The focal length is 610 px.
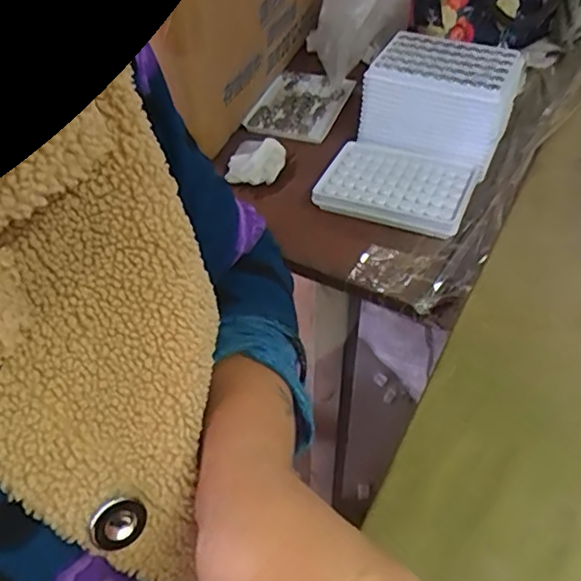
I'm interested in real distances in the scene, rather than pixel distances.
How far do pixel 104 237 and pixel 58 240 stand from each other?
0.018 meters

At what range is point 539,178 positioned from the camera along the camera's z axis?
0.505m

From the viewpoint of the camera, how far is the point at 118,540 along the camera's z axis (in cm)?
25.5

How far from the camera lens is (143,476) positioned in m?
0.263

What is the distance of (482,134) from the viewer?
0.538 m

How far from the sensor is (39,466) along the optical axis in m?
0.239

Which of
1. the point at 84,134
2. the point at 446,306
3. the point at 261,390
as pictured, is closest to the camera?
the point at 84,134

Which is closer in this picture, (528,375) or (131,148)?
(131,148)

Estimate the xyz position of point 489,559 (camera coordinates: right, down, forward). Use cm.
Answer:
(9.8, 13.2, 29.8)

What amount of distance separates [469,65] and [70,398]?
46.8 cm

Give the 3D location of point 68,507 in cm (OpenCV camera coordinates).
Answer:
(-9.0, 8.8, 24.6)

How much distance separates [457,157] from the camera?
54.5 cm

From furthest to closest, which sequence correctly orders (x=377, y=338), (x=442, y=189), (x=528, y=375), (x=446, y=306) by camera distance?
(x=377, y=338) > (x=442, y=189) > (x=446, y=306) > (x=528, y=375)

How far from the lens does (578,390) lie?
0.368 meters

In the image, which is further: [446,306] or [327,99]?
[327,99]

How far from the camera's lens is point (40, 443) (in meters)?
0.240

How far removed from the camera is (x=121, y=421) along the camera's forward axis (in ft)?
0.848

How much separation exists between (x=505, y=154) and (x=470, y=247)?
147 millimetres

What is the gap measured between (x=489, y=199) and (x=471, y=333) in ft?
0.621

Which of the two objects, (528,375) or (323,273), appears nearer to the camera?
(528,375)

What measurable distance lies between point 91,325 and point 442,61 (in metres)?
0.438

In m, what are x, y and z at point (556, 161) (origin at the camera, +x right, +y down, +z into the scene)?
(0.226, -0.109, 0.517)
